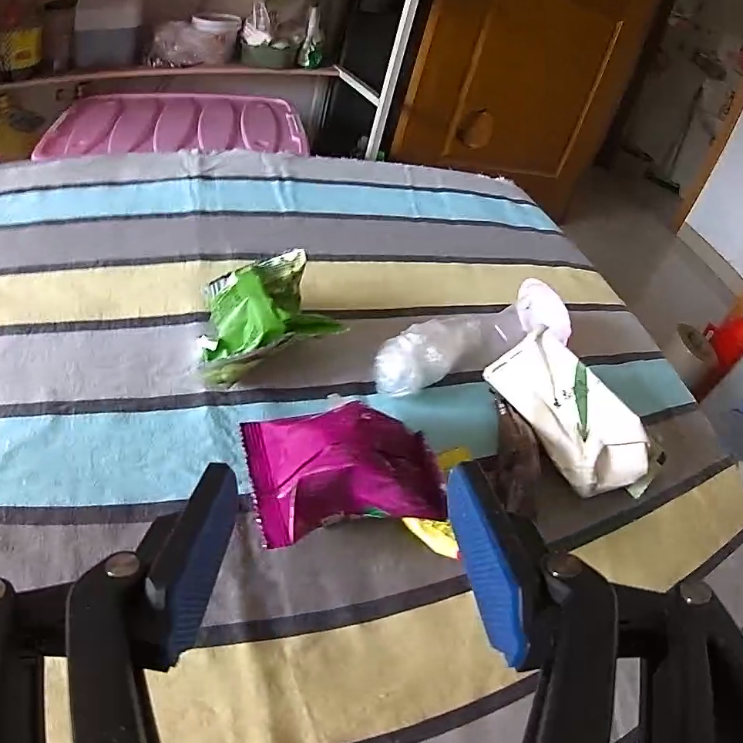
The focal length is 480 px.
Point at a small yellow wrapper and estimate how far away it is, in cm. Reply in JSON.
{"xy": [435, 532], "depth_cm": 16.5}
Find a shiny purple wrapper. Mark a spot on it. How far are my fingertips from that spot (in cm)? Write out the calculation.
Where the fingertips would meet: at (339, 473), depth ≈ 13.1 cm
Shiny purple wrapper: at (339, 475), depth ≈ 15.4 cm
Ahead = object depth - fingertip depth = 15.4 - 13.1 = 2.3 cm
Right of the fingertips ≈ 0.0 cm
Down from the fingertips ≈ 0.7 cm
Distance = √(ahead² + right² + down²) = √(2.3² + 0.0² + 0.7²) = 2.4 cm
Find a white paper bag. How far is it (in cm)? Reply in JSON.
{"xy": [566, 413], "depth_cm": 20.7}
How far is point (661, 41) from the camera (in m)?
1.937
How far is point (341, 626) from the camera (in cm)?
14.9
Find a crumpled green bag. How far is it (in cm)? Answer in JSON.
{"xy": [254, 317], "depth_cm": 20.0}
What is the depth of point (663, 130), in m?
2.520
